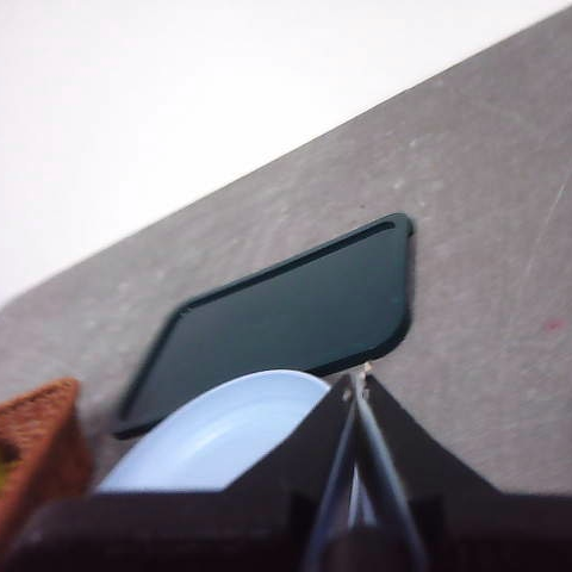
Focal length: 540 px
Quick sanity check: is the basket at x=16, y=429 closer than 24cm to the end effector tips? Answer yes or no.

No

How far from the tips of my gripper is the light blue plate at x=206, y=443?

Estimated at 24.4cm.

